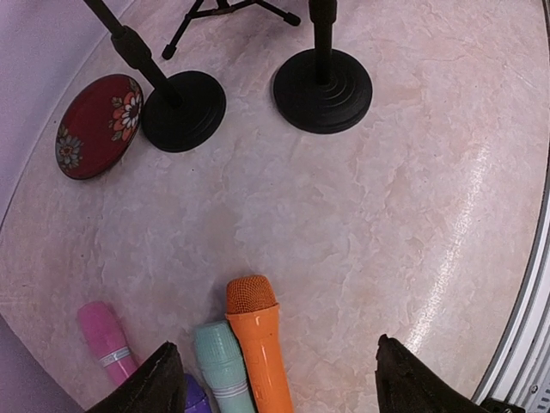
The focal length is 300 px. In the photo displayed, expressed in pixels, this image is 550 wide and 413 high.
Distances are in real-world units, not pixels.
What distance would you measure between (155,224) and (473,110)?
1.310 ft

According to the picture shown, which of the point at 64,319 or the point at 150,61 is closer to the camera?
the point at 150,61

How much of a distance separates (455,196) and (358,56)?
0.664ft

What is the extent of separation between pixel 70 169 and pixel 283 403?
1.250ft

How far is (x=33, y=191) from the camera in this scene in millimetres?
371

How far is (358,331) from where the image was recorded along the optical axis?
0.272m

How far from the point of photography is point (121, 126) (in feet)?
1.164

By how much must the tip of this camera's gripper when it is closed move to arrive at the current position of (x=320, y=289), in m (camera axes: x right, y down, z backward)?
(0.042, 0.029, -0.192)

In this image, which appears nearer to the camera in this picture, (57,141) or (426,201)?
(426,201)

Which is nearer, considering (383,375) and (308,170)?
(383,375)

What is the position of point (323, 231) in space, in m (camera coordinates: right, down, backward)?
(0.047, 0.024, -0.298)

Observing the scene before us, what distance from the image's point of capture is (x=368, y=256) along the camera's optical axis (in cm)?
28.6

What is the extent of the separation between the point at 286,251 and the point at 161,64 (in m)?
0.312

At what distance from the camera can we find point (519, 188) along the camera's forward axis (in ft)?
0.893

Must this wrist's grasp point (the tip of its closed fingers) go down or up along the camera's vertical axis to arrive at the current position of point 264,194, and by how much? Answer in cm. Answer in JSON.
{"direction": "up", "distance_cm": 6.4}

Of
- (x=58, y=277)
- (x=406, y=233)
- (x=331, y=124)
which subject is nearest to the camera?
(x=406, y=233)

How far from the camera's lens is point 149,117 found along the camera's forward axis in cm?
34.0

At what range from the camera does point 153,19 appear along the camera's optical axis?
407mm

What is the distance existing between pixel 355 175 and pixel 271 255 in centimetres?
11.8

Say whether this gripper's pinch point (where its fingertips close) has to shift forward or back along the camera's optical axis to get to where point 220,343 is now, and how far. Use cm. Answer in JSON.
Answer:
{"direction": "forward", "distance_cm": 15.5}

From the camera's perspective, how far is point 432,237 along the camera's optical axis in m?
0.279

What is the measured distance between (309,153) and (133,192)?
0.695 ft

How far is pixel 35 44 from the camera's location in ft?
1.060

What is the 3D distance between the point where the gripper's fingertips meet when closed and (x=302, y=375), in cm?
21.2

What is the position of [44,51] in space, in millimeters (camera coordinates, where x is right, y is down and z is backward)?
(-374, -251, -344)

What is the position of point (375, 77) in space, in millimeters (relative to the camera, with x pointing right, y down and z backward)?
(118, -154, -326)

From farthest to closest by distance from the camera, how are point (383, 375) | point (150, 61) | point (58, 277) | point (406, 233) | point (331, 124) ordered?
point (58, 277) > point (331, 124) > point (406, 233) > point (150, 61) > point (383, 375)
